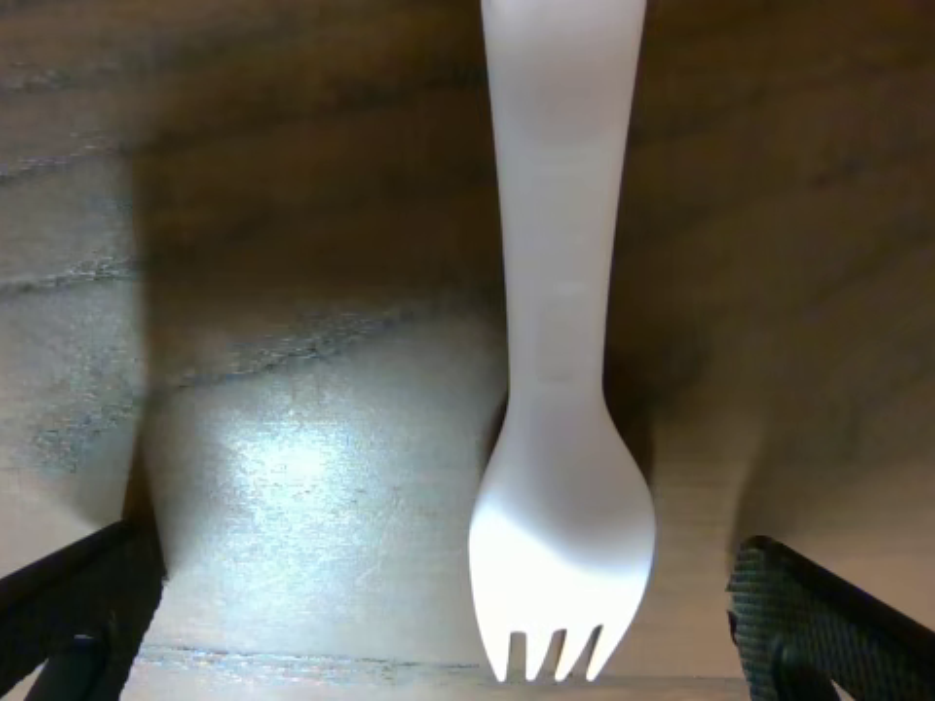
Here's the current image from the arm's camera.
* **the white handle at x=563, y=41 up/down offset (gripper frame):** up 0.073 metres
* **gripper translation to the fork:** right 0.017 metres; up 0.015 metres; back 0.005 metres
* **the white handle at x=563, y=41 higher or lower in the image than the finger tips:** higher
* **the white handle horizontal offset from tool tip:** right 0.013 metres
